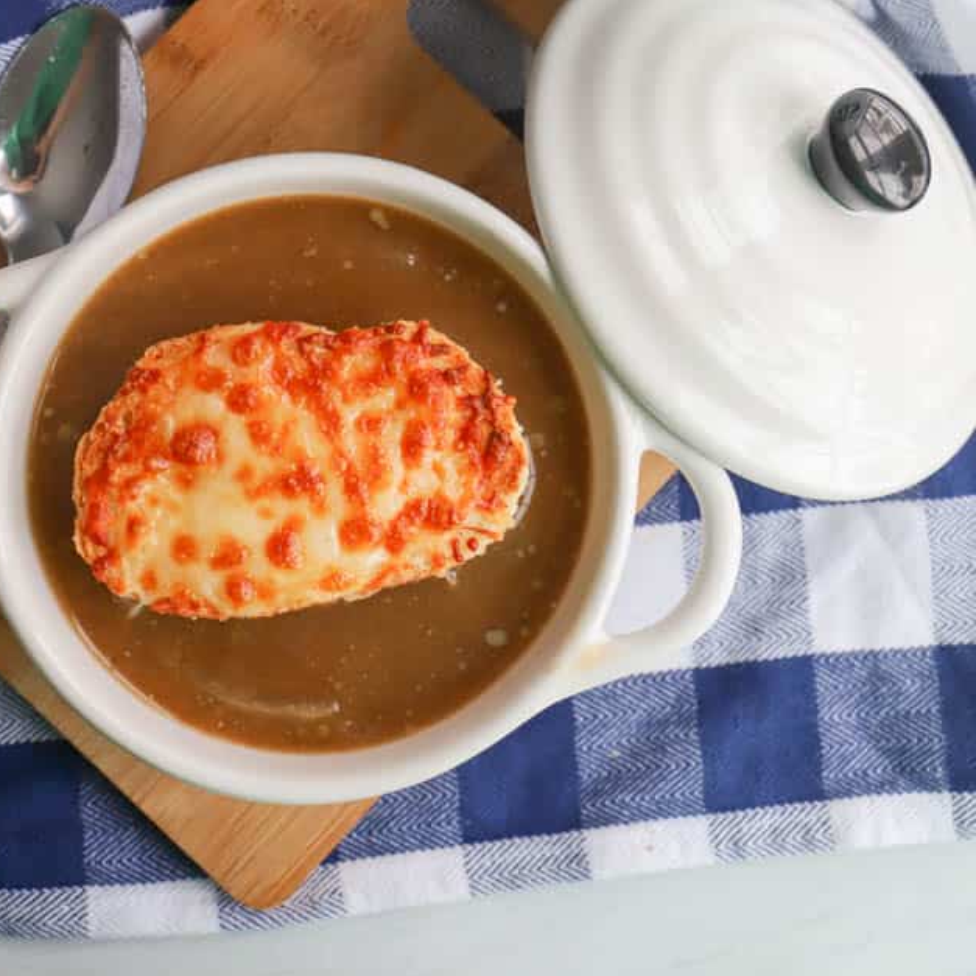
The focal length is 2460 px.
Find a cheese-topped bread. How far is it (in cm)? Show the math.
Location: (293, 467)
Edge pixels: (73, 500), (522, 433)
Size in the image = sqrt((522 - 73)**2 + (500 - 433)**2) = 454 px
True size ~ 9.5 cm
Distance = focal length * true size / size in the image = 2460 * 9.5 / 454 = 51.5 cm
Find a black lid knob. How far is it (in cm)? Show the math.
Location: (872, 153)
Edge pixels: (836, 101), (908, 209)
Size in the image = sqrt((908 - 836)**2 + (209 - 101)**2) = 130 px
True size ~ 2.7 cm
Distance = focal length * true size / size in the image = 2460 * 2.7 / 130 = 51.1 cm
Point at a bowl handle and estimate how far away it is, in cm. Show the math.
Location: (699, 587)
Edge pixels: (604, 684), (719, 470)
Size in the image = sqrt((719 - 604)**2 + (684 - 470)**2) = 243 px
True size ~ 5.1 cm
Distance = focal length * true size / size in the image = 2460 * 5.1 / 243 = 51.6 cm
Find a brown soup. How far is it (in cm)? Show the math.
Location: (344, 638)
Edge pixels: (285, 201), (358, 747)
Size in the image = sqrt((358 - 285)**2 + (747 - 201)**2) = 551 px
True size ~ 12.0 cm
Distance = focal length * true size / size in the image = 2460 * 12.0 / 551 = 53.6 cm
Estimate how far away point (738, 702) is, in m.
0.586
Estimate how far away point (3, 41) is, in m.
0.571
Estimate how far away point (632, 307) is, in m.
0.529
